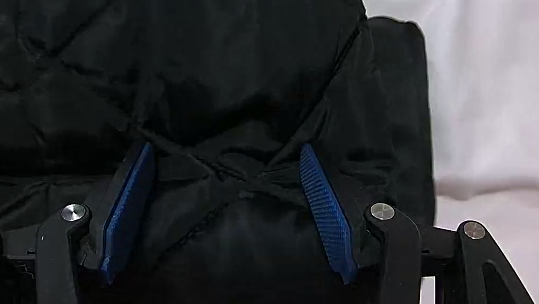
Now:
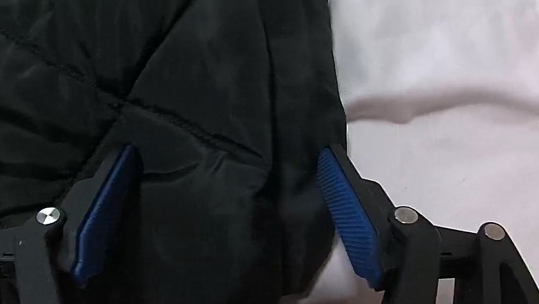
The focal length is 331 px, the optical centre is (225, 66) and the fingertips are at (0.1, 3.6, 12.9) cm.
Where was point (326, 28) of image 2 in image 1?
[426, 106]
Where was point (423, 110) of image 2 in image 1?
[482, 191]
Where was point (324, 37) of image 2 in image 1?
[425, 116]
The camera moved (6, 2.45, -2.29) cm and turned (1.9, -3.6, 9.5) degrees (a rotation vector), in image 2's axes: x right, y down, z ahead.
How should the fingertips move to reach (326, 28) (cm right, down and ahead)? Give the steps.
Match in image 1: (426, 106)
Lens distortion: too large to triangulate
Estimated depth: about 14.7 cm
Right of the camera: about 4.7 cm
Down from the camera: about -1.8 cm
Offset = (right, down, depth) - fingertips = (4.7, -1.8, 14.7) - (0.1, 3.6, 12.9) = (4.6, -5.4, 1.8) cm
Between the fingers? no
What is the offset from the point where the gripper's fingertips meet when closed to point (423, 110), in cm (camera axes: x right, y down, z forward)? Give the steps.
Match in image 1: (482, 191)
Lens distortion: too large to triangulate
Estimated depth: about 13.9 cm
Right of the camera: about 9.6 cm
Down from the camera: about 2.1 cm
Offset = (right, down, depth) - fingertips = (9.6, 2.1, 13.9) - (0.1, 3.6, 12.9) = (9.5, -1.5, 1.0) cm
Between the fingers? no
